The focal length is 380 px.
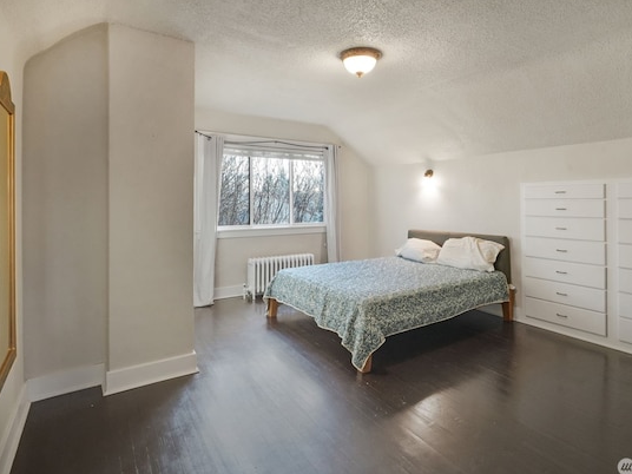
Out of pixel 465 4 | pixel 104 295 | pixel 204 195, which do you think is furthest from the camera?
pixel 204 195

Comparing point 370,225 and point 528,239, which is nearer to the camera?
point 528,239

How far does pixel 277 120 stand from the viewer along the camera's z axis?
5.22m

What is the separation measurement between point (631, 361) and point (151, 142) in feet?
13.3

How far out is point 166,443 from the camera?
2.05 meters

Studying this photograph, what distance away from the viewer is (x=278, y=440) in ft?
6.76

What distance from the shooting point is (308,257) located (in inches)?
218

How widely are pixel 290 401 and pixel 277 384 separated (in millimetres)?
245

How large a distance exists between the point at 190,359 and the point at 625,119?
3.97 m

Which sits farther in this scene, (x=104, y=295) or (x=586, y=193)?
(x=586, y=193)

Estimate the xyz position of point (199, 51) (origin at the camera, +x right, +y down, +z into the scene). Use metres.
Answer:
(-0.90, -1.45, 3.00)

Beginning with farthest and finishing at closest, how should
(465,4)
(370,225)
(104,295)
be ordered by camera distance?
(370,225) → (104,295) → (465,4)

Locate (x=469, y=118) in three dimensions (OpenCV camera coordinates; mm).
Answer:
(1620, -1245, 3964)

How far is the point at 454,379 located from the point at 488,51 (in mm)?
2442

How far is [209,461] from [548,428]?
6.08ft

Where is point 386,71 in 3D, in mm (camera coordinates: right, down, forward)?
(625, -1469, 3368)

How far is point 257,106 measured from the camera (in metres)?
4.60

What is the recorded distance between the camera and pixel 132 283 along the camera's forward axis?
2.68m

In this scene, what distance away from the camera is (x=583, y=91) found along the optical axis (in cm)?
305

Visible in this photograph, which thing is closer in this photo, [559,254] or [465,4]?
[465,4]

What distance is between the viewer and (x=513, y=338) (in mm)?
3524

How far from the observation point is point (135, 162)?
2659 millimetres

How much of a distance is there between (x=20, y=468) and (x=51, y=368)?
2.76ft
